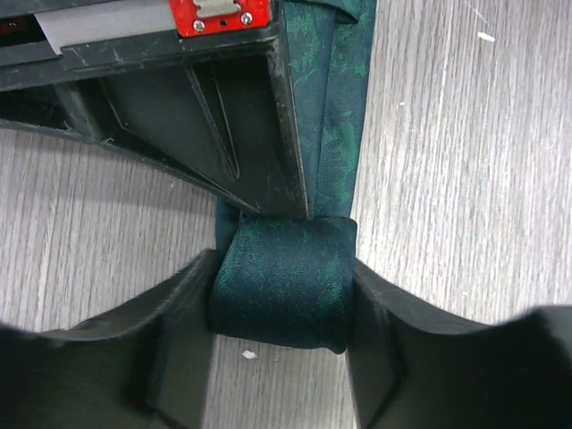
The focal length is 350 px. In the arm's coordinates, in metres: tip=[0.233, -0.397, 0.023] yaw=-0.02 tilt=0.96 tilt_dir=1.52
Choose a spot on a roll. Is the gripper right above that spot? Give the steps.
Roll: at (284, 278)
Going straight down, the gripper lands at: (278, 259)
Gap right in the picture ≈ 0.001 m
Gap up in the picture ≈ -0.005 m
Picture right, in the arm's axes = (cos(yaw), sin(yaw)) = (cos(-0.02), sin(-0.02)) = (1.000, -0.020)
Picture up, in the arm's axes = (-sin(yaw), cos(yaw)) = (0.020, 1.000)
Move = gap right × picture right + gap up × picture up = 0.001 × (1.000, -0.020) + (-0.005) × (0.020, 1.000) = (0.001, -0.005) m
Goal = tip + move = (0.233, -0.397) + (0.001, -0.005) = (0.234, -0.402) m
Length of the move = √(0.001² + (-0.005)²) = 0.005 m
Lined up (within 0.02 m)? 0.005 < 0.02, so yes
